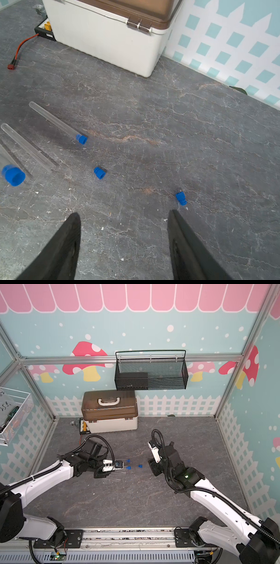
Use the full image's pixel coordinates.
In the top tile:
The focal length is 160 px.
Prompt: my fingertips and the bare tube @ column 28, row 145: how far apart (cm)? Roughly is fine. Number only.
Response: 30

